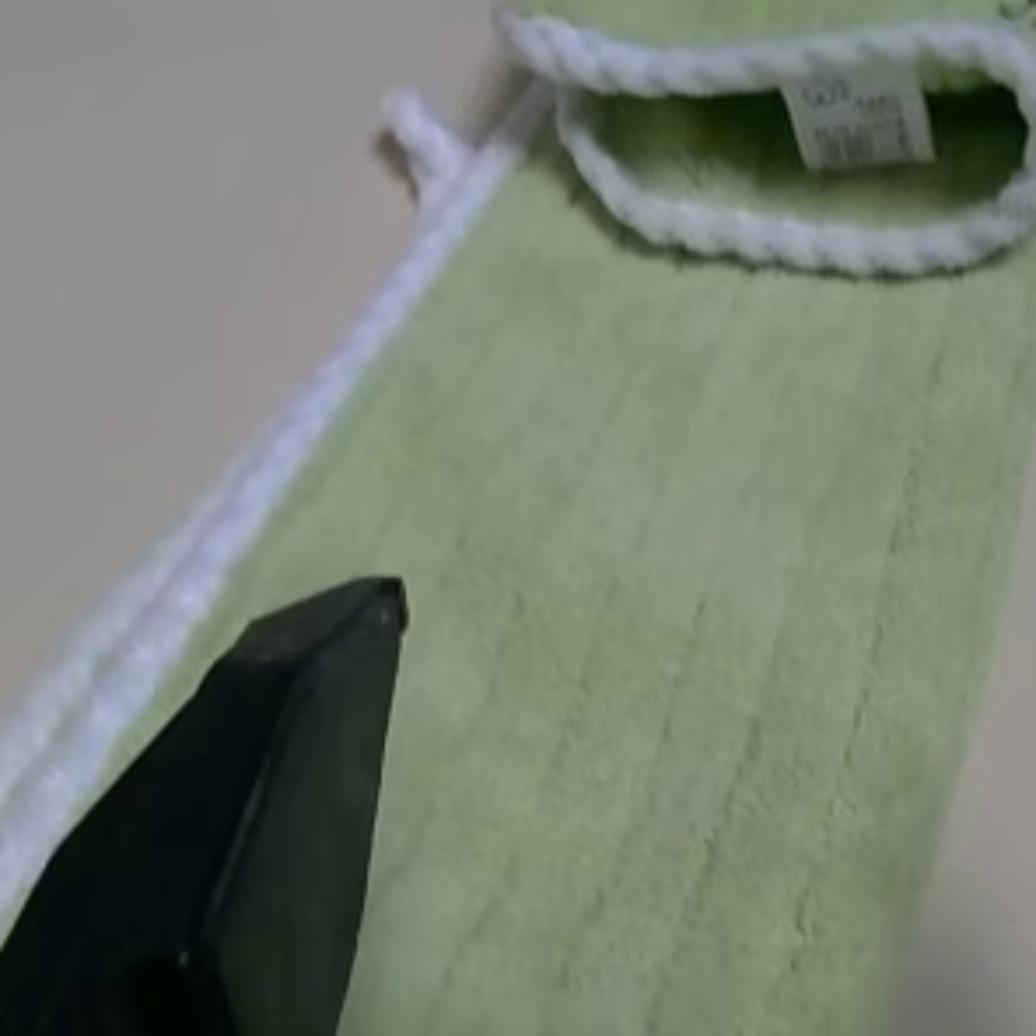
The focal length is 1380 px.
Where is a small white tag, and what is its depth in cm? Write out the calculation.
Pixel: (859, 117)
Edges: (791, 124), (927, 112)
Size in pixels = √((927 − 791)² + (124 − 112)²) = 137 px
True size ≈ 2.7 cm
Depth = focal length × true size / size in pixels = 1380 × 2.7 / 137 = 27.2 cm
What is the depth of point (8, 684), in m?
0.221
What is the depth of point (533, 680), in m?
0.213
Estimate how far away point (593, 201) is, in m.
0.295
